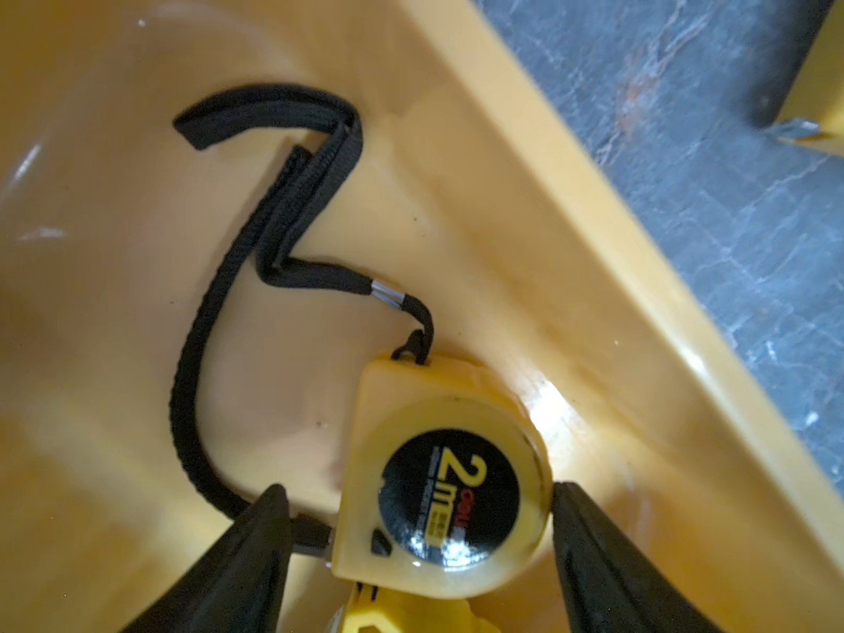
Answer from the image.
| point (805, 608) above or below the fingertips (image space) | below |
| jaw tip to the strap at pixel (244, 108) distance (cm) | 11.0 |
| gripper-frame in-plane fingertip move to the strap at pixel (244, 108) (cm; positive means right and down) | (-4.6, -9.0) |
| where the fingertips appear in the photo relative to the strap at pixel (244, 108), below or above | below |
